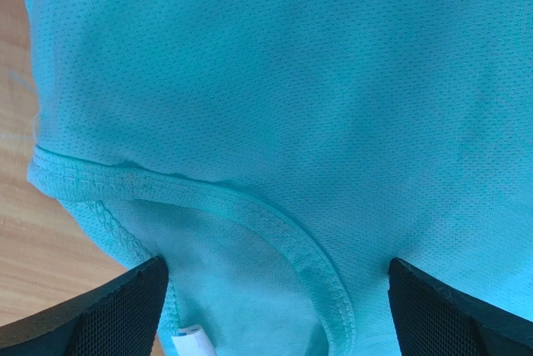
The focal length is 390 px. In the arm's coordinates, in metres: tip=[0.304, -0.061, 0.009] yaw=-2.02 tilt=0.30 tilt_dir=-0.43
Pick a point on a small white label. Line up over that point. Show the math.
Small white label: at (195, 350)
Where the gripper would land: (277, 266)
Offset right in the picture ~ -0.036 m
Offset up in the picture ~ -0.044 m
Picture right, in the arm's axes = (cos(yaw), sin(yaw)) = (cos(-2.02), sin(-2.02)) = (-0.434, -0.901)
Picture up, in the arm's axes = (-sin(yaw), cos(yaw)) = (0.901, -0.434)
Move = offset right * picture right + offset up * picture up = -0.036 * (-0.434, -0.901) + (-0.044) * (0.901, -0.434) = (-0.024, 0.052) m
New position = tip + move = (0.304, -0.061) + (-0.024, 0.052) = (0.280, -0.009) m
Length of the move = sqrt((-0.024)**2 + 0.052**2) = 0.057 m
Lined up to begin with (within 0.02 m)? 0.057 >= 0.02, so no
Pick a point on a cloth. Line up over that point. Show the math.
Cloth: at (288, 141)
Where the gripper would land: (277, 266)
Offset right in the picture ~ 0.003 m
Offset up in the picture ~ 0.050 m
Picture right, in the arm's axes = (cos(yaw), sin(yaw)) = (cos(-2.02), sin(-2.02)) = (-0.434, -0.901)
Picture up, in the arm's axes = (-sin(yaw), cos(yaw)) = (0.901, -0.434)
Move = offset right * picture right + offset up * picture up = 0.003 * (-0.434, -0.901) + 0.050 * (0.901, -0.434) = (0.044, -0.024) m
New position = tip + move = (0.304, -0.061) + (0.044, -0.024) = (0.348, -0.085) m
Length of the move = sqrt(0.044**2 + (-0.024)**2) = 0.050 m
Lined up to begin with (within 0.02 m)? 0.050 >= 0.02, so no
